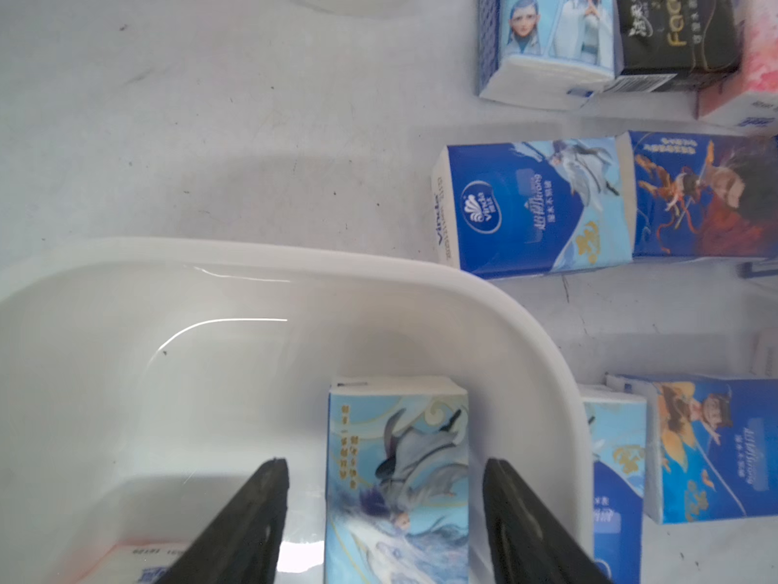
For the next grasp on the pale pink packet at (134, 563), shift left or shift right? Left.
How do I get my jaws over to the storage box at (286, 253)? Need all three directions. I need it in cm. Left by 2.6 centimeters, then up by 5.9 centimeters, then forward by 1.4 centimeters.
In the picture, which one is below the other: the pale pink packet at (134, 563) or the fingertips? The pale pink packet at (134, 563).
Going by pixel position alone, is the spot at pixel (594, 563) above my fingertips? No.
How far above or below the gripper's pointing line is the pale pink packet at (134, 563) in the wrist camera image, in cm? Down by 5.1 centimeters.
